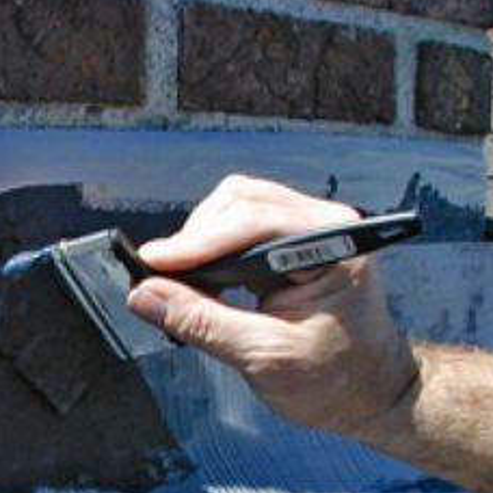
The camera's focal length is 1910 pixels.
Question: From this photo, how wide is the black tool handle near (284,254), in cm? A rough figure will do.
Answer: 2 cm.

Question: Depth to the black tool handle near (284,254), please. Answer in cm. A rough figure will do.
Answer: 86 cm.

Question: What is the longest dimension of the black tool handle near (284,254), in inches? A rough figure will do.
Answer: 5 in.

